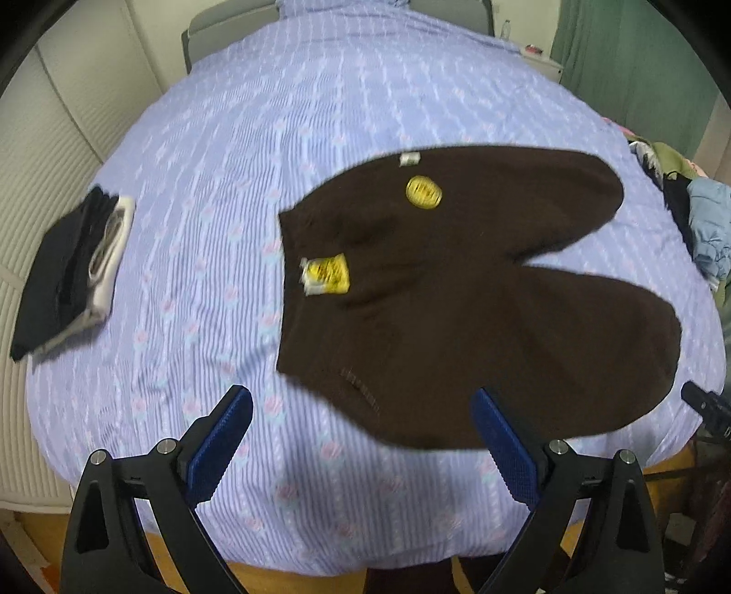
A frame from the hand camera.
Prompt: the lavender bed cover or the round yellow sticker nearer to camera
Response: The round yellow sticker

Prompt: Can I get the width of the yellow tag (cm)?
Response: 4.4 cm

